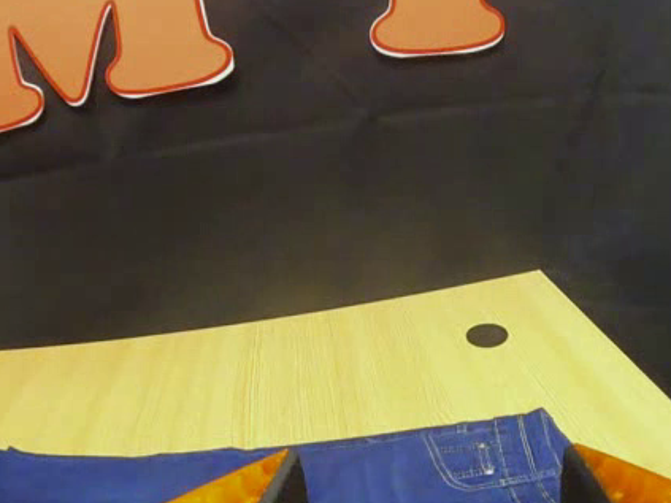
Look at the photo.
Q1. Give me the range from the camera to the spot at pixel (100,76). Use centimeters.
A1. 49.4 centimeters

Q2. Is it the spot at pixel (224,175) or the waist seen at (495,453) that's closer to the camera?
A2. the waist seen at (495,453)

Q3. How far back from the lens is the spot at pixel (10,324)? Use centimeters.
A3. 65.4 centimeters

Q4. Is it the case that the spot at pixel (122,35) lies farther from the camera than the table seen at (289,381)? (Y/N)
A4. N

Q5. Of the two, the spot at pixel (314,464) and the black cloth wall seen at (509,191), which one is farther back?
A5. the black cloth wall seen at (509,191)

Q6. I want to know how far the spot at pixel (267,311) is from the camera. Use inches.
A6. 27.0 inches

